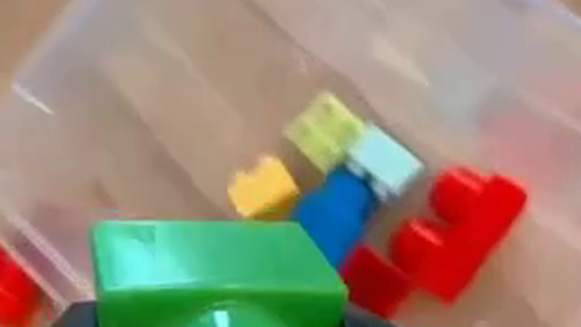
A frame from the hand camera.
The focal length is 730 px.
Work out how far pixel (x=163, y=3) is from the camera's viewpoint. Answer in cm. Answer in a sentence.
In camera coordinates, pixel (x=163, y=3) has a depth of 45.4 centimeters.
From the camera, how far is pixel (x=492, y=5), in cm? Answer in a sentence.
The distance between the lens and pixel (x=492, y=5) is 42.4 centimeters.
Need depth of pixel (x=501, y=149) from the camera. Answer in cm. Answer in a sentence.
From the viewpoint of this photo, pixel (x=501, y=149) is 40.4 centimeters away.
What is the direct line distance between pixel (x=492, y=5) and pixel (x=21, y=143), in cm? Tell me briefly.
Straight-line distance, pixel (x=492, y=5) to pixel (x=21, y=143): 28.3 centimeters.
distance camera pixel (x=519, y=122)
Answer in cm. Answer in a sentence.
The camera depth at pixel (x=519, y=122) is 40.7 centimeters.
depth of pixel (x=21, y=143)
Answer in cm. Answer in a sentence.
Pixel (x=21, y=143) is at a depth of 44.6 centimeters.
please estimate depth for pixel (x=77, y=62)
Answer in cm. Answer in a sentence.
Pixel (x=77, y=62) sits 45.3 centimeters from the camera.
